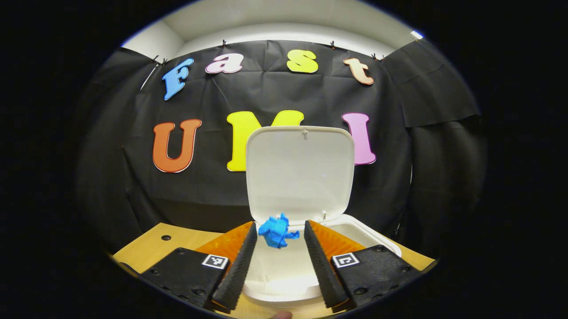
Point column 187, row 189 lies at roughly 52.9 cm from the camera.
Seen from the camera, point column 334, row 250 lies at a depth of 7.4 cm.
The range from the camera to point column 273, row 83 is 59.7 cm.
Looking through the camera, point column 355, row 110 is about 60.7 cm away.
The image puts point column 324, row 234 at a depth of 10.4 cm.
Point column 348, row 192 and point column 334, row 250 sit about 17.3 cm from each other.
